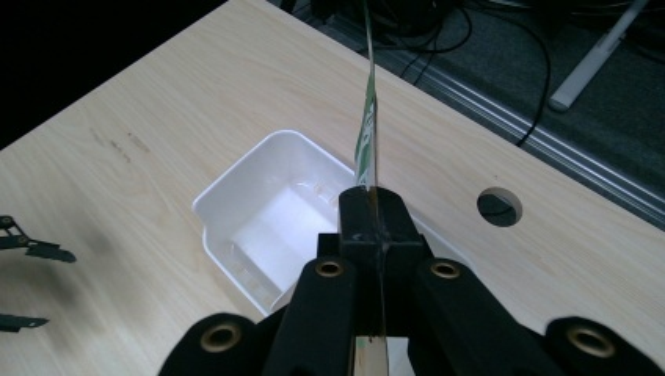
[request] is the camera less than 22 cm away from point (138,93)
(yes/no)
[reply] no
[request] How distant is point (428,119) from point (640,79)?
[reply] 137.1 cm
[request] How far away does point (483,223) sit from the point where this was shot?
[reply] 37.7 cm
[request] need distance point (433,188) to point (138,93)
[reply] 44.1 cm
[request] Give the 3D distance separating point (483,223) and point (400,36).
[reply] 130.2 cm
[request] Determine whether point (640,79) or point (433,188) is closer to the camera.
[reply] point (433,188)
